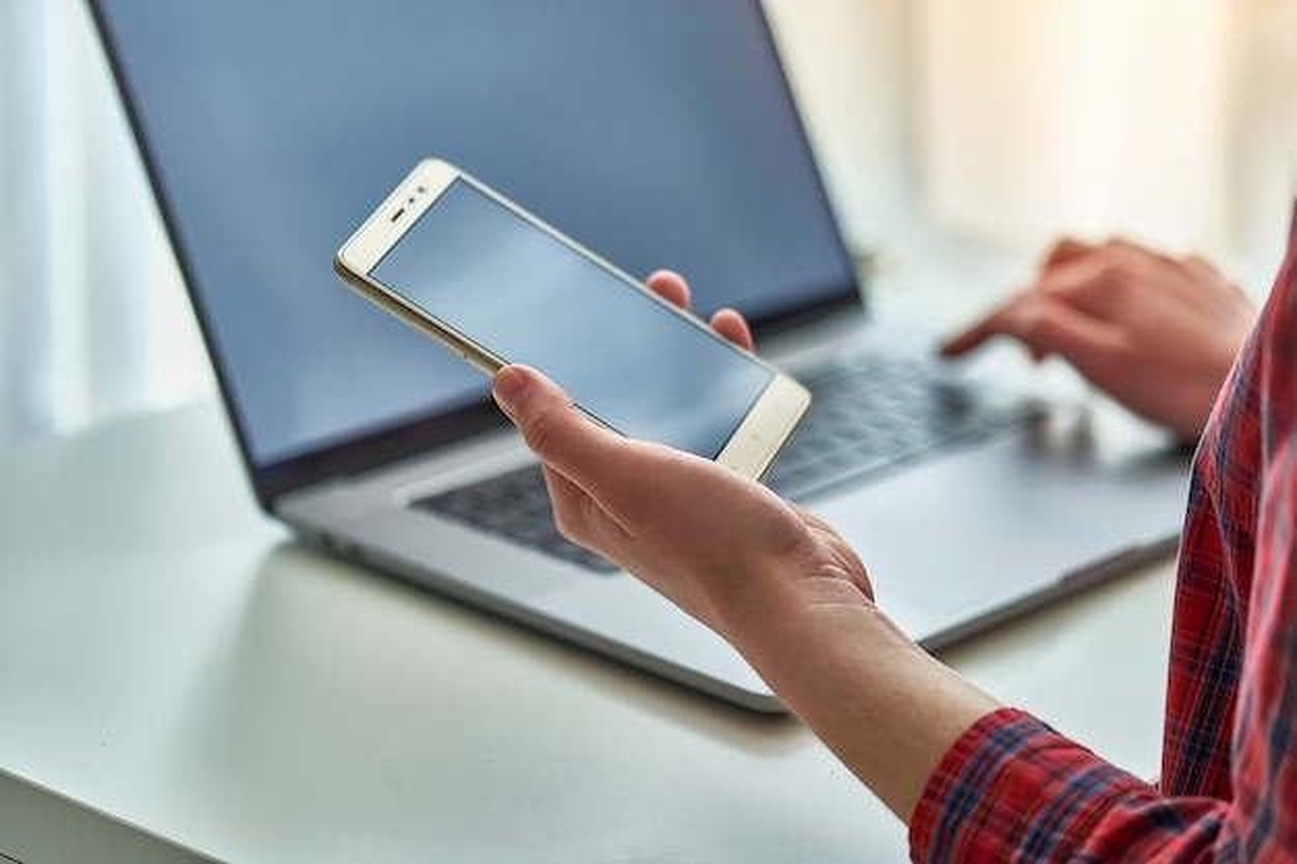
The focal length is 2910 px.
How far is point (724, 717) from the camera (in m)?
0.880
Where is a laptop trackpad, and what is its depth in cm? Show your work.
Location: (1007, 521)
Edge pixels: (862, 558), (1186, 475)
Apparent size = √((1186 - 862)² + (558 - 475)²) = 334 px
Actual size ≈ 11.3 cm
Distance = focal length × actual size / apparent size = 2910 × 11.3 / 334 = 98.5 cm
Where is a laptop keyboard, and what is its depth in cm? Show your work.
Location: (815, 454)
Edge pixels: (411, 504), (1026, 405)
Apparent size = √((1026 - 411)² + (504 - 405)²) = 623 px
Actual size ≈ 22.8 cm
Distance = focal length × actual size / apparent size = 2910 × 22.8 / 623 = 106.5 cm
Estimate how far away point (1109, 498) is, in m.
1.007
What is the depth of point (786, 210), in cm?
115.3
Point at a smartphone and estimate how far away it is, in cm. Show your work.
Location: (566, 322)
Edge pixels: (371, 218), (786, 438)
Apparent size = √((786 - 371)² + (438 - 218)²) = 470 px
Actual size ≈ 14.6 cm
Distance = focal length × actual size / apparent size = 2910 × 14.6 / 470 = 90.4 cm
